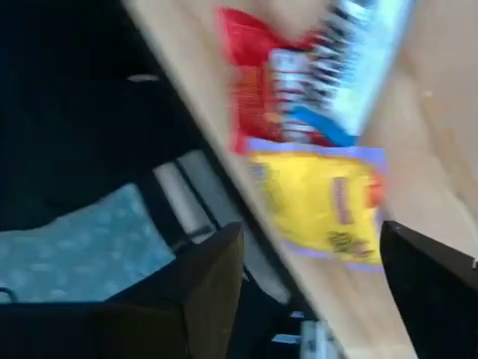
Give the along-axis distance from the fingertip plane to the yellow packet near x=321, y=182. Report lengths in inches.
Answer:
2.1 inches.
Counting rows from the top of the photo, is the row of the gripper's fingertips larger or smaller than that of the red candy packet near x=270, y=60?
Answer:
Larger.
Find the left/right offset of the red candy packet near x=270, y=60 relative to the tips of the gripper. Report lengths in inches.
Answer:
0.7 inches left.
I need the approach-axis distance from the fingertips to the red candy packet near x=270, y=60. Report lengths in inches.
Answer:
2.4 inches.
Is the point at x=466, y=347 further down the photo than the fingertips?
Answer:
Yes.
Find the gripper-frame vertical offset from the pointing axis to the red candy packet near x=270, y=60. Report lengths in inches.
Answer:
2.2 inches up.
